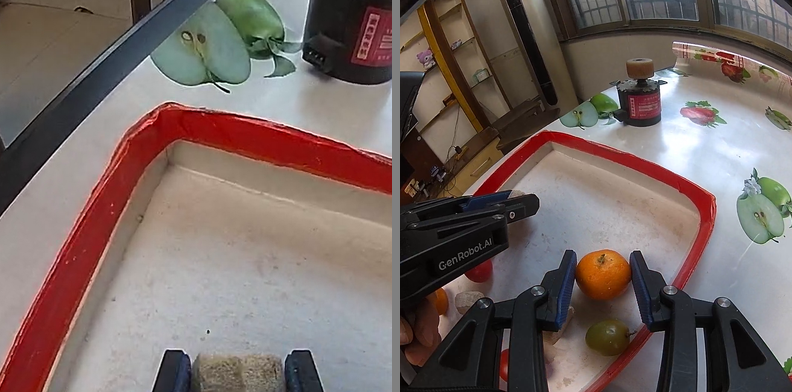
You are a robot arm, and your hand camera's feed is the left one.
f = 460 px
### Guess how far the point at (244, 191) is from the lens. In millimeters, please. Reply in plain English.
From where the picture was taken, the point at (244, 191) is about 173 millimeters away.

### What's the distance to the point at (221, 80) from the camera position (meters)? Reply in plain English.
The z-distance from the camera to the point at (221, 80) is 0.215 meters.

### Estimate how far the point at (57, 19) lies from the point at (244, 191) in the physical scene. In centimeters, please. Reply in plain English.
The distance from the point at (244, 191) to the point at (57, 19) is 178.5 centimeters.

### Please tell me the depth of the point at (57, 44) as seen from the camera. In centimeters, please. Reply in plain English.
The distance between the lens and the point at (57, 44) is 159.5 centimeters.

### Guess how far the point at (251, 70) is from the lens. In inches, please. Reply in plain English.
The point at (251, 70) has a depth from the camera of 8.9 inches.

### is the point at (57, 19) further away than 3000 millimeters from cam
no

